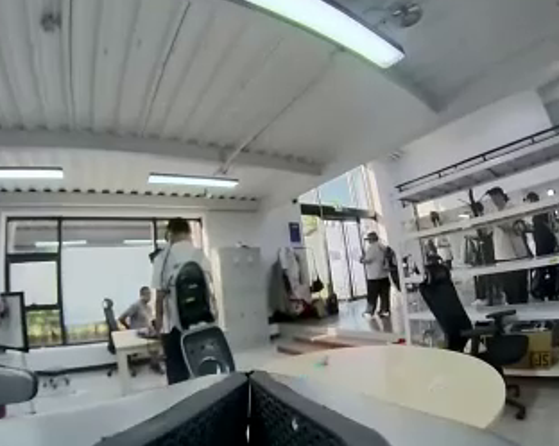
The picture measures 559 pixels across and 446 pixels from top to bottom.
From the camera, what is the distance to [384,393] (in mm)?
792

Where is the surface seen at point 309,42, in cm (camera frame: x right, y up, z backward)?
(25.2, 139.4, -191.1)

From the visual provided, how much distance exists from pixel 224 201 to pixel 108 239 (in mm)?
2312

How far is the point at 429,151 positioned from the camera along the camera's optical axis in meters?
7.758

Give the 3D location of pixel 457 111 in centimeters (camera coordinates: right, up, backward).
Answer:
(194.7, 121.7, -263.6)

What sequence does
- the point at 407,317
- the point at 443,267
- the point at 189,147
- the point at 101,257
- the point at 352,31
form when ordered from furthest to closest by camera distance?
the point at 101,257
the point at 189,147
the point at 407,317
the point at 443,267
the point at 352,31

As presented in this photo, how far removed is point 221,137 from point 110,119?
125.6 centimetres

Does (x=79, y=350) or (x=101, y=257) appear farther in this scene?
(x=101, y=257)

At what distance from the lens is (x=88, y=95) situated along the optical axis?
1938mm

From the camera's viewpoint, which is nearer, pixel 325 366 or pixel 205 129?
pixel 325 366

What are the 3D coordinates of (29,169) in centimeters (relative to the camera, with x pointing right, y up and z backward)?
(-259.8, 62.4, -215.4)

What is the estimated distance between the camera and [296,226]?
244.35 inches

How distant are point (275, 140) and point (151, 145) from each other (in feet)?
4.950

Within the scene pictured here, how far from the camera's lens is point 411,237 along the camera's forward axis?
2614mm

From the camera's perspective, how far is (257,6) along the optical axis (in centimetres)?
131.5

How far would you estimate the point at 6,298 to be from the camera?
142.1cm

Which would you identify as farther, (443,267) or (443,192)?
(443,192)

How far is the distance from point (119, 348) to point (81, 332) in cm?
272.7

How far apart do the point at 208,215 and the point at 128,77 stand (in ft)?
11.055

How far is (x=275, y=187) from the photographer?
5.105 m

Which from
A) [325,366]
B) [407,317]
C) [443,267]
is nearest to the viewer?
[325,366]

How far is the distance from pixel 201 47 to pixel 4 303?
2.491 metres

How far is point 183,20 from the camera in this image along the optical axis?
1.529 meters
